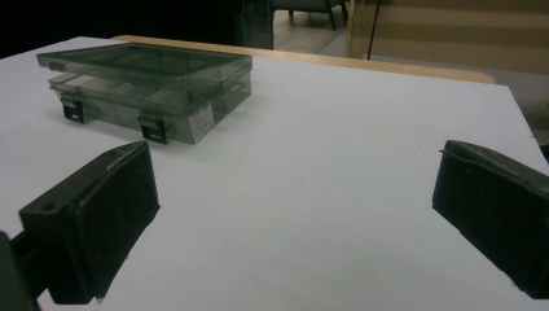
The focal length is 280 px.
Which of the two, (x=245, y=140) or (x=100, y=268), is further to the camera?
(x=245, y=140)

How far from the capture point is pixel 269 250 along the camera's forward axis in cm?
18.0

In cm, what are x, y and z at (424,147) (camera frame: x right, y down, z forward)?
(13.8, -0.8, 25.7)

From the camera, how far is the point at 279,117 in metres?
0.316

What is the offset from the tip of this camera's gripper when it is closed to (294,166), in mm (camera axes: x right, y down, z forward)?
(9, 3, 132)

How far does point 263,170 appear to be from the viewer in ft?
0.793

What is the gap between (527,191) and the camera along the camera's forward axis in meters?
0.062

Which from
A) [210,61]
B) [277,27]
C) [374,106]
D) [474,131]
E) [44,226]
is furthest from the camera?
[277,27]

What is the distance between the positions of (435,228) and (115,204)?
18.9 cm

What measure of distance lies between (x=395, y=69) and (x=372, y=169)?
11.83 inches

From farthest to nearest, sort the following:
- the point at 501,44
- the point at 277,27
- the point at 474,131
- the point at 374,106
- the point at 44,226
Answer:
1. the point at 277,27
2. the point at 501,44
3. the point at 374,106
4. the point at 474,131
5. the point at 44,226

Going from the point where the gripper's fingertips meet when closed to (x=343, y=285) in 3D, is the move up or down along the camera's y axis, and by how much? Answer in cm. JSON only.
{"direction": "down", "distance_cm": 6.7}

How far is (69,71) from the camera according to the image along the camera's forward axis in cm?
30.0

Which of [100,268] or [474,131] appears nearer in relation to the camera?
[100,268]

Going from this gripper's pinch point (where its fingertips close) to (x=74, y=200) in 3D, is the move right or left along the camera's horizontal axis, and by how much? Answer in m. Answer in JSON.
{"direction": "left", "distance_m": 0.050}

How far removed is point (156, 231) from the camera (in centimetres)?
19.6

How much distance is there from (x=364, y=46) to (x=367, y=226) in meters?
1.562

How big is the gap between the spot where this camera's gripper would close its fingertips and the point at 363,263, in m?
0.092

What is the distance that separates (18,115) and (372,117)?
1.386 ft

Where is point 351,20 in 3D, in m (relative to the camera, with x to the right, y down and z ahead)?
(0.414, -0.720, 1.494)

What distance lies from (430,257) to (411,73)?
0.363 meters

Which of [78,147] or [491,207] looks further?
[78,147]

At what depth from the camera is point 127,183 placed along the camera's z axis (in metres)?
0.075

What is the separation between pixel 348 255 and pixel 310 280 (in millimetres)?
29

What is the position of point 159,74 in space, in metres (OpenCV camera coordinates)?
(-0.113, -0.080, 0.278)

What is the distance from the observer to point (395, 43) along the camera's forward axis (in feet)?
4.863

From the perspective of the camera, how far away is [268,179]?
0.763 ft
